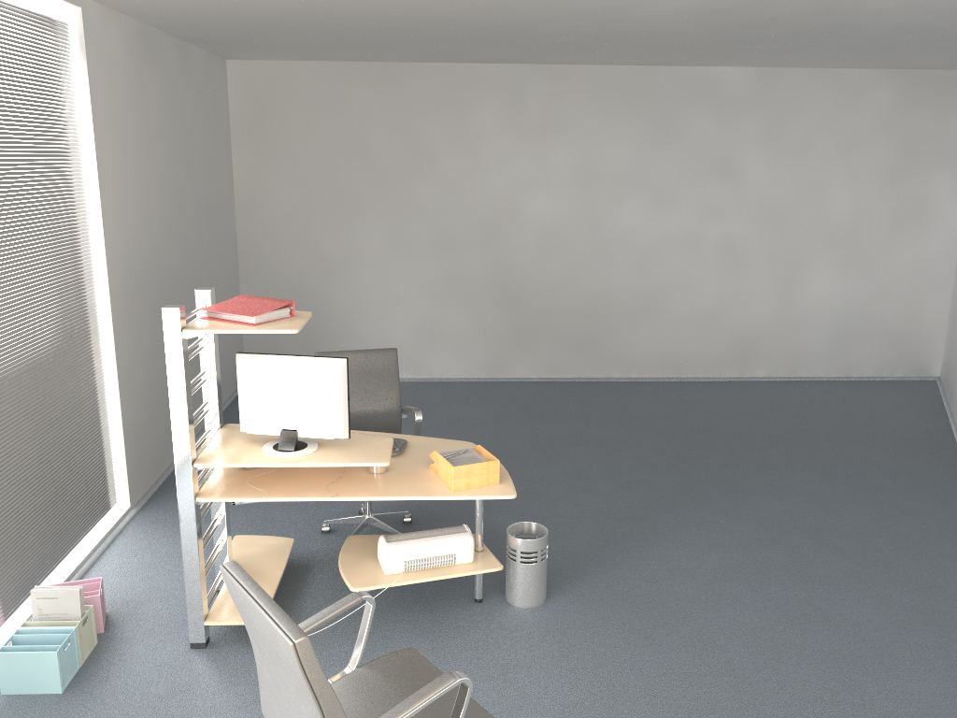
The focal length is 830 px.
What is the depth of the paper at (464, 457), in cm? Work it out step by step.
Endpoints: (440, 452), (487, 461)
Real size ≈ 22.2 cm
Size in the image = √((487 − 440)² + (461 − 452)²) = 48 px
Depth = focal length × real size ÷ size in the image = 830 × 22.2 ÷ 48 = 383.9 cm
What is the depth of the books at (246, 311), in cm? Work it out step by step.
Endpoints: (209, 306), (294, 315)
Real size ≈ 37.6 cm
Size in the image = √((294 − 209)² + (315 − 306)²) = 85 px
Depth = focal length × real size ÷ size in the image = 830 × 37.6 ÷ 85 = 367.2 cm
